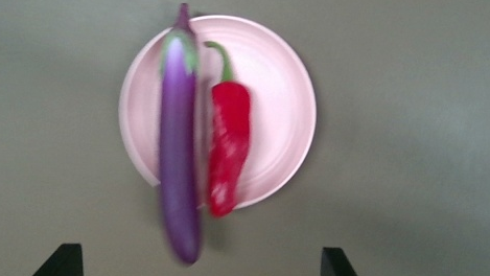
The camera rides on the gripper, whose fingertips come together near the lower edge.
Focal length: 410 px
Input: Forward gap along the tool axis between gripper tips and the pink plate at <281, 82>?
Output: 0.264 m
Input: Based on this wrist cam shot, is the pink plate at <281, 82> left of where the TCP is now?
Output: no
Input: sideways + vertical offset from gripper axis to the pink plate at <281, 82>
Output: 0.065 m right, 0.076 m up
